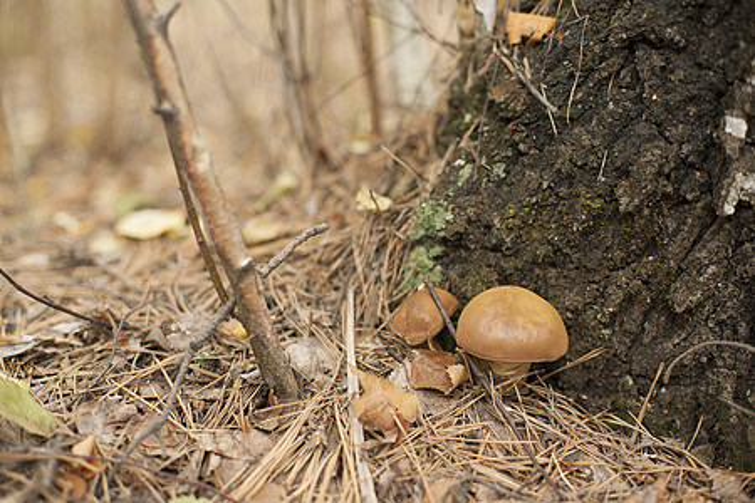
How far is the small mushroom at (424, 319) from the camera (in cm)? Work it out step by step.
Opposite edges: (447, 291), (405, 341)
True size ≈ 3.1 cm
Size in the image = sqrt((447 - 405)^2 + (341 - 291)^2) = 65 px
Focal length ≈ 800 px
Distance from the camera = focal length * true size / size in the image = 800 * 3.1 / 65 = 38.2 cm
